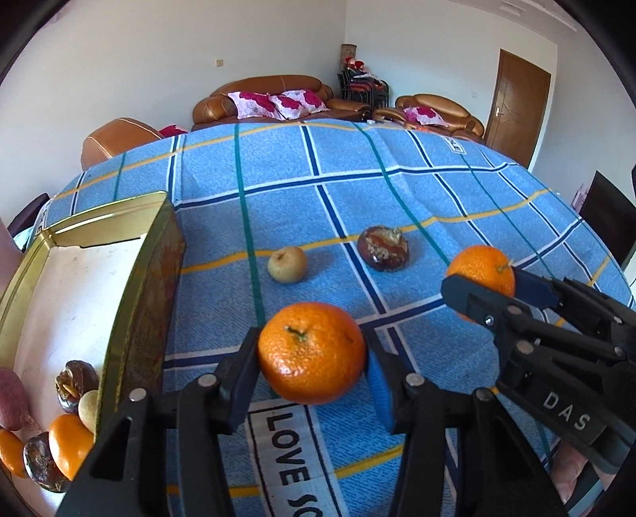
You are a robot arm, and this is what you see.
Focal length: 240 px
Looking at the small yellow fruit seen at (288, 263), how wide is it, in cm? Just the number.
2.6
